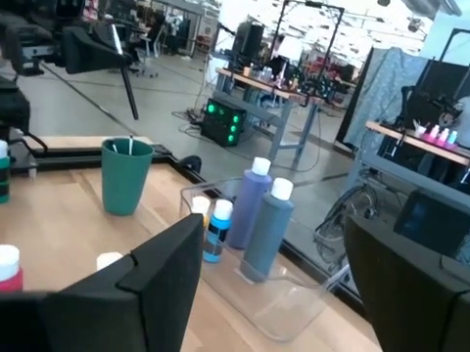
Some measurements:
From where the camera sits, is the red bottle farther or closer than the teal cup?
closer
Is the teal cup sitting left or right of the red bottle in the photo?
right
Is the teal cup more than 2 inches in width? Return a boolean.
True
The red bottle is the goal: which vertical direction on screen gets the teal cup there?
down
